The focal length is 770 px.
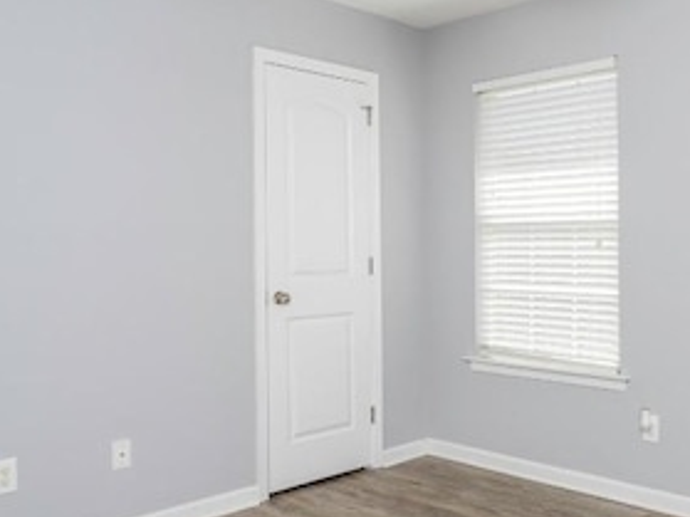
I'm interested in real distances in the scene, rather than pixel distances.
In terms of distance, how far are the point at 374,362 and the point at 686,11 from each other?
98.6 inches

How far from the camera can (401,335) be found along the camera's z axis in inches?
181

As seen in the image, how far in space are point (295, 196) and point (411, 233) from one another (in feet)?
2.75

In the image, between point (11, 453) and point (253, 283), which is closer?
point (11, 453)

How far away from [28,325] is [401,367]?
2031mm

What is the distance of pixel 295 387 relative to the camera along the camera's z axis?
13.6ft

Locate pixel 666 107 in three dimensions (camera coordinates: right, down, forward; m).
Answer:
(1.51, -0.71, 3.38)

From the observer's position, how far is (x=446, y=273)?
4.57m

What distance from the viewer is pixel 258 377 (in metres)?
3.97

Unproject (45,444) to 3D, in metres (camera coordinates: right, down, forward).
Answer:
(-1.15, 0.74, 3.38)

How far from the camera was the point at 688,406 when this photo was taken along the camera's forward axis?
10.8 ft

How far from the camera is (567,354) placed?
3906 millimetres

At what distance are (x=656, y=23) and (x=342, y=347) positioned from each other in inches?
93.0

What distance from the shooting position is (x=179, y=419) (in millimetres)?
3732

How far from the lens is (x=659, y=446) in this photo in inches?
135

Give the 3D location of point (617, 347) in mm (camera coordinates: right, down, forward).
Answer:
(1356, 447, 3639)

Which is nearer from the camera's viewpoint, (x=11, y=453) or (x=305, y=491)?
(x=11, y=453)

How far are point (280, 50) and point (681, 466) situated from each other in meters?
2.85

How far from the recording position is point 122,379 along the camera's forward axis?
3564mm

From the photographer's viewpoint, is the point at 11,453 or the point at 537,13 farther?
the point at 537,13

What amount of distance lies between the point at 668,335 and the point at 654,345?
0.31ft
